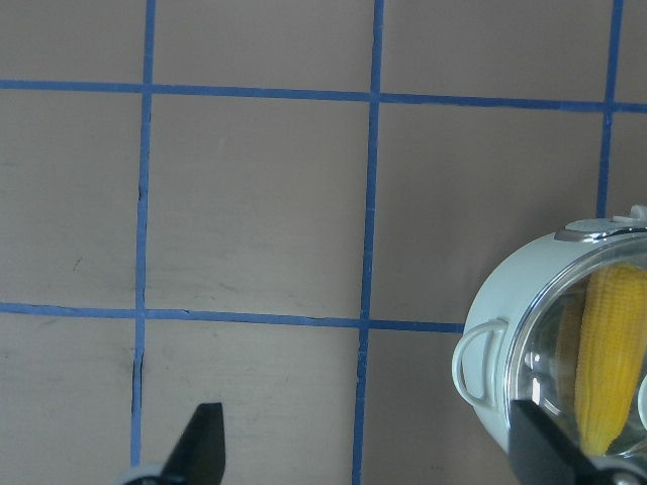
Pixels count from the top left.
Range to the spot at 422,94? Give it in cm. Reply in plain English.
Answer:
From where the picture was taken, the spot at 422,94 is about 48.9 cm away.
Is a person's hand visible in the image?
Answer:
No, none is visible.
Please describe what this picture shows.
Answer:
The picture shows a grey surface marked with a grid of blue lines, a white pot with a transparent cover and a yellow object visible through it at the right, and dark gripper fingers at the bottom edge.
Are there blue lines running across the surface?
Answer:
Yes, there are.
